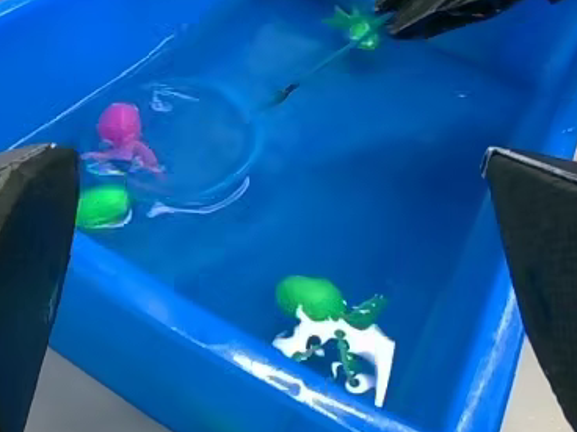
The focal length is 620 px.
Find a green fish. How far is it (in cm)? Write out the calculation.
Position in the image: (104, 207)
Opposite edges: (99, 186), (105, 228)
Size in pixels = sqrt((105 - 99)^2 + (228 - 186)^2) = 42 px
Real size: about 1.5 cm
Depth = focal length * real size / size in pixels = 620 * 1.5 / 42 = 22.1 cm
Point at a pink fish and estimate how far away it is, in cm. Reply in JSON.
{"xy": [121, 129], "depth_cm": 24.2}
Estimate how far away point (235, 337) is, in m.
0.13
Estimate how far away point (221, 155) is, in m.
0.25
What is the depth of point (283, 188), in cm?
24.6
